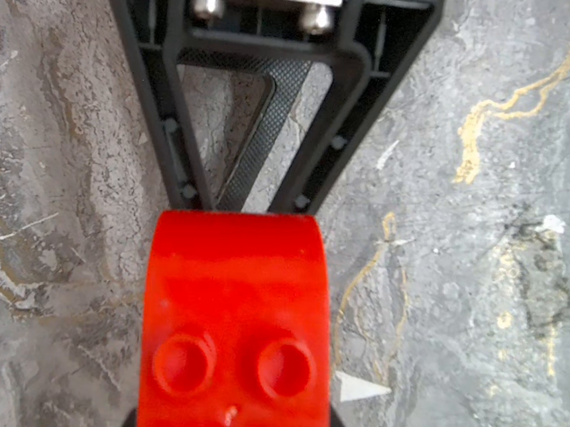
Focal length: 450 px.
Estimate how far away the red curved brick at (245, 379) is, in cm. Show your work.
Actual size ≈ 3.0 cm
Endpoints: (141, 375), (329, 384)
Apparent size = √((329 - 141)² + (384 - 375)²) = 188 px
Distance from the camera = focal length · actual size / apparent size = 450 · 3.0 / 188 = 7.2 cm
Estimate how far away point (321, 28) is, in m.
0.09
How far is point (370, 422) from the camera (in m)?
0.16
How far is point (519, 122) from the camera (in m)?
0.18
